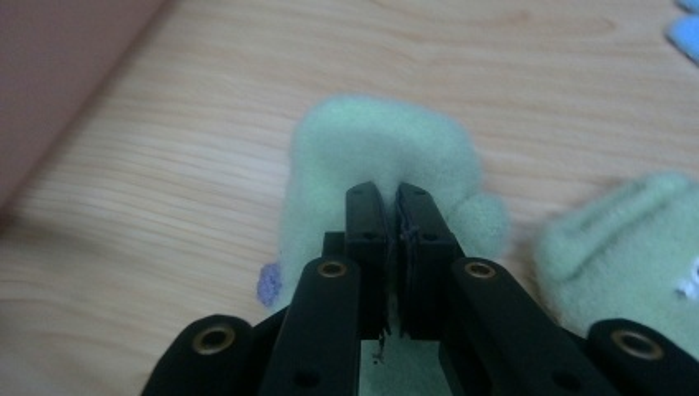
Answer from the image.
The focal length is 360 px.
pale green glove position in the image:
(379, 144)
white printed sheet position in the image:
not in the image
